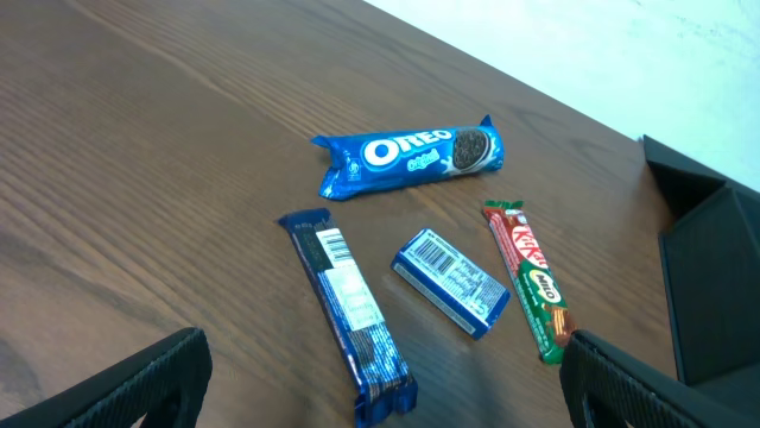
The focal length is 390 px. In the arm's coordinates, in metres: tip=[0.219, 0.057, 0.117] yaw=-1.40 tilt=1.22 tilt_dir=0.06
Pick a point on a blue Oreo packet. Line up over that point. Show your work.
Blue Oreo packet: pixel (384, 161)
Where the gripper would land: below the picture
Offset right in the picture ≈ 0.029 m
Offset up in the picture ≈ 0.193 m
Picture right, in the arm's axes = (cos(yaw), sin(yaw)) = (cos(-1.40), sin(-1.40)) = (0.170, -0.985)
Picture up, in the arm's axes = (-sin(yaw), cos(yaw)) = (0.985, 0.170)
Move = offset right × picture right + offset up × picture up = 0.029 × (0.170, -0.985) + 0.193 × (0.985, 0.170) = (0.195, 0.004) m
Goal = tip + move = (0.219, 0.057) + (0.195, 0.004) = (0.414, 0.061) m
Distance to move = √(0.195² + 0.004²) = 0.195 m
Already lined up (within 0.02 m)? 0.195 ≥ 0.02, so no
